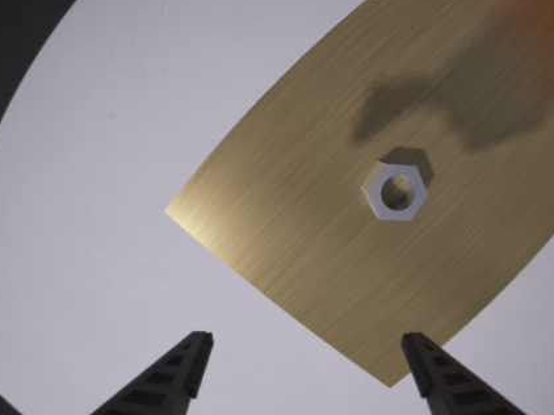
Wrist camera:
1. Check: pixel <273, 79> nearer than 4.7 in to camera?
no
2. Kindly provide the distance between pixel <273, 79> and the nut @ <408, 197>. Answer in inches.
4.1 in or so.
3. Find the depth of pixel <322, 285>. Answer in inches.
8.2 in.
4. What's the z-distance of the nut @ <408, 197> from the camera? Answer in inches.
7.3 in.
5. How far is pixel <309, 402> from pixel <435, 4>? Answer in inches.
I get 12.1 in.
